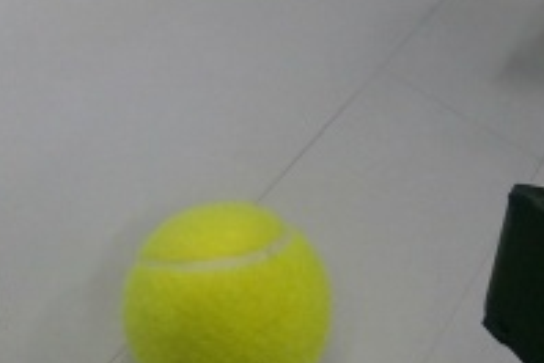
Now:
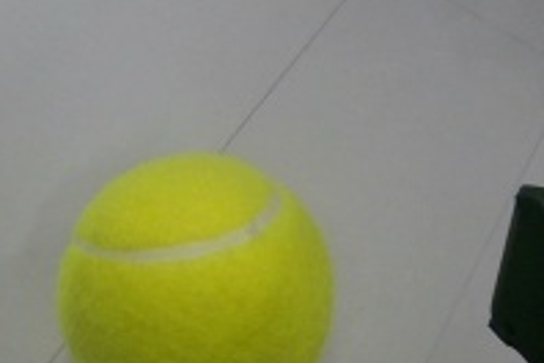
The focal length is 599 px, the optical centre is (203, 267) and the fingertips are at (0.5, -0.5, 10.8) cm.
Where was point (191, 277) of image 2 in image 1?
[224, 281]
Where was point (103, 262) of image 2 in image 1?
[160, 271]
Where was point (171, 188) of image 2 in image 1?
[211, 221]
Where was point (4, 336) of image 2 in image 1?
[72, 342]
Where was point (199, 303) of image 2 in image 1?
[229, 299]
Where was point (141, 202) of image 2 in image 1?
[190, 229]
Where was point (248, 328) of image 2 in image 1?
[264, 319]
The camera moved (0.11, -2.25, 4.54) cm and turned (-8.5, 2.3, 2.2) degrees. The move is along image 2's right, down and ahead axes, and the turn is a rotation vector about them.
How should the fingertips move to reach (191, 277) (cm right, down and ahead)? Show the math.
Same point in image 1: (224, 281)
Lens distortion: small
With the camera's turn undone = (224, 281) rotated by (8.5, -2.3, -2.2) degrees = (199, 191)
Shift in y = 191 - 277 = -86 px
Pixels from centre = 191 - 267 = -76 px
Depth = (focal length * move down - pixels from centre * move ahead) / shift = (599 * (-2.25) - (-76) * 4.54) / (-86) = (-1347.75 - (-345.04)) / (-86) = -1002.71 / (-86) = 11.7 cm
Right of the camera = (x - centre x) * depth / focal length = (191 - 203) * 11.7 / 599 = -0.2 cm
Down from the camera = (y - centre y) * depth / focal length = (277 - 267) * 11.7 / 599 = 0.2 cm
Offset = (right, down, depth) - fingertips = (-0.2, 0.2, 11.7) - (0.5, -0.5, 10.8) = (-0.7, 0.7, 0.9) cm
Would closing now pinch that exact spot? maybe
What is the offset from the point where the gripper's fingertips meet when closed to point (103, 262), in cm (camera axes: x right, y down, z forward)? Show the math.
Same point in image 1: (160, 271)
Lens distortion: small
With the camera's turn undone = (160, 271) rotated by (8.5, -2.3, -2.2) degrees = (134, 184)
Shift in y = 184 - 262 = -78 px
Pixels from centre = 184 - 267 = -83 px
Depth = (focal length * move down - pixels from centre * move ahead) / shift = (599 * (-2.25) - (-83) * 4.54) / (-78) = (-1347.75 - (-376.82)) / (-78) = -970.93 / (-78) = 12.4 cm
Right of the camera = (x - centre x) * depth / focal length = (103 - 203) * 12.4 / 599 = -2.1 cm
Down from the camera = (y - centre y) * depth / focal length = (262 - 267) * 12.4 / 599 = -0.1 cm
Offset = (right, down, depth) - fingertips = (-2.1, -0.1, 12.4) - (0.5, -0.5, 10.8) = (-2.6, 0.4, 1.6) cm
Would closing now pinch that exact spot? no
